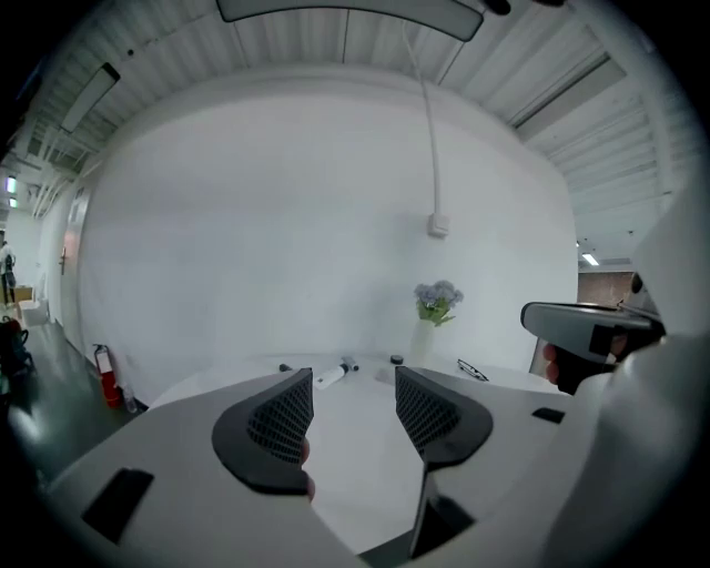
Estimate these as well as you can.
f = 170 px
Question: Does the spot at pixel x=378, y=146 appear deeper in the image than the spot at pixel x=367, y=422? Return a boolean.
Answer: true

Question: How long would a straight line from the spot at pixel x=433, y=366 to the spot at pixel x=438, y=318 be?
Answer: approx. 0.290 metres

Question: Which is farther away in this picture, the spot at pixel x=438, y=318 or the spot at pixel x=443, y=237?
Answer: the spot at pixel x=443, y=237

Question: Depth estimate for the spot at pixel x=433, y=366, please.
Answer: approx. 0.600 metres

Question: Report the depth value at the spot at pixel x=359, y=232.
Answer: approx. 0.655 metres

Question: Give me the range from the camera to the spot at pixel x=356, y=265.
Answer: approx. 0.656 metres

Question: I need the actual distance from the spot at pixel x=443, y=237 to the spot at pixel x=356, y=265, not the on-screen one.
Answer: approx. 0.425 metres

